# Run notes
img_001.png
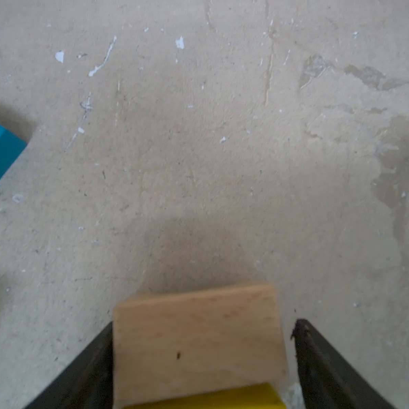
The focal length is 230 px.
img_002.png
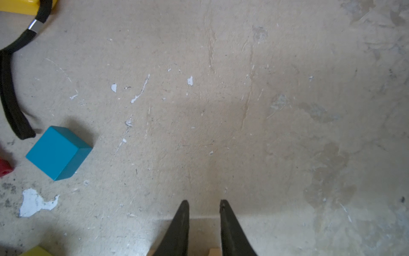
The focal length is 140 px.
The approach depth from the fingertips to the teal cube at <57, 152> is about 31 mm.
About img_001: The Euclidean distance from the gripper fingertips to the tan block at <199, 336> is 18 mm.
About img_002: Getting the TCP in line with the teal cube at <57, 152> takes 112 mm left and 21 mm up.
